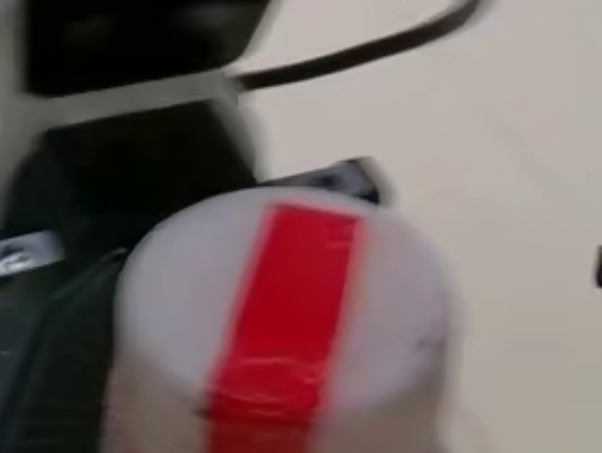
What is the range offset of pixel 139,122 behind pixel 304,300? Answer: 62 mm
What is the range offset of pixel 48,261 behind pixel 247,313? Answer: 52 mm
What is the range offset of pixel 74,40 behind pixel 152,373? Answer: 37 mm
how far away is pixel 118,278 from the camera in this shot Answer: 100 mm
